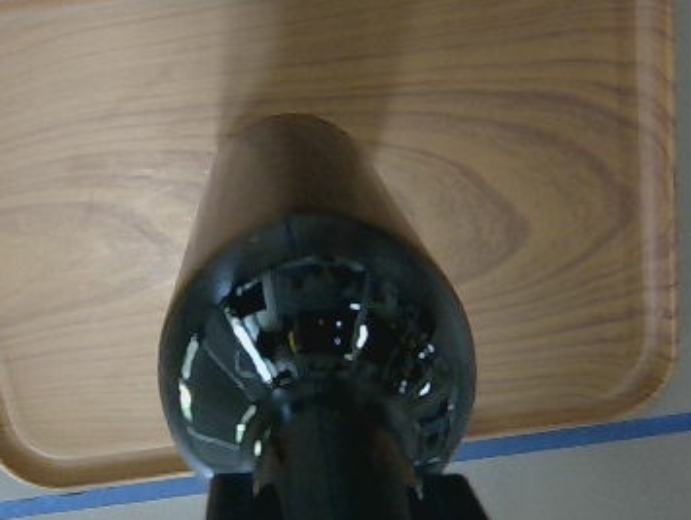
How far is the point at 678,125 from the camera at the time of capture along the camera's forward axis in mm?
381

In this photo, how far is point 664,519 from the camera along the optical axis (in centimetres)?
45.8

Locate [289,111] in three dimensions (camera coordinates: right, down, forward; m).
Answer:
(-0.023, -0.060, 0.364)

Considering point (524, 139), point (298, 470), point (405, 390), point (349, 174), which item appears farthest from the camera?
point (524, 139)

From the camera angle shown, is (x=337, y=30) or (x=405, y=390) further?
(x=337, y=30)

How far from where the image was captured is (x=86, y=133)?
36.0 cm

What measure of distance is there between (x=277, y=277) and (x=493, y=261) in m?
0.215

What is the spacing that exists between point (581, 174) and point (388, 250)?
19.9 centimetres

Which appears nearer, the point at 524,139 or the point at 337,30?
the point at 337,30

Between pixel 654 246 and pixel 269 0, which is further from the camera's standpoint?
pixel 654 246

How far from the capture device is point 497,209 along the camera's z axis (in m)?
0.387

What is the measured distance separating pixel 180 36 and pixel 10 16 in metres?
0.067

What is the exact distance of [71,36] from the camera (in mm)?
345

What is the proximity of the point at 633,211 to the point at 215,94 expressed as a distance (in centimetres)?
18.2

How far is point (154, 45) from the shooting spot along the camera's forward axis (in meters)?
0.349

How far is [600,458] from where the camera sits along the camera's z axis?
44.2cm

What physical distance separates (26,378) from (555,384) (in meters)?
0.239

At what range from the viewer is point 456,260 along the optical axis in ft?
1.295

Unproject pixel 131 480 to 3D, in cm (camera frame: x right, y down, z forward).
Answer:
(-10.0, 10.2, 42.0)

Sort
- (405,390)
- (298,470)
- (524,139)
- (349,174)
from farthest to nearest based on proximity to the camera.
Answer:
(524,139) → (349,174) → (405,390) → (298,470)

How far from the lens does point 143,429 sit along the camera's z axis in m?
0.416

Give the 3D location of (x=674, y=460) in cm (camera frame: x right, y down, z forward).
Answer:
(15.4, 9.4, 44.5)

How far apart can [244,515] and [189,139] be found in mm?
243
